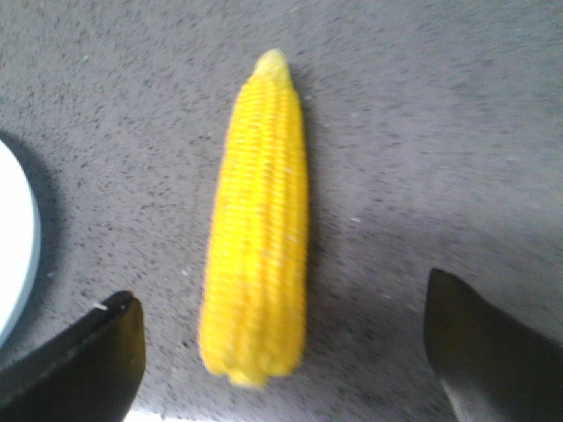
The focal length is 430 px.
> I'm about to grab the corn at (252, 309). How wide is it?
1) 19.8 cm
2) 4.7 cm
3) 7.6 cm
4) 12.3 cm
2
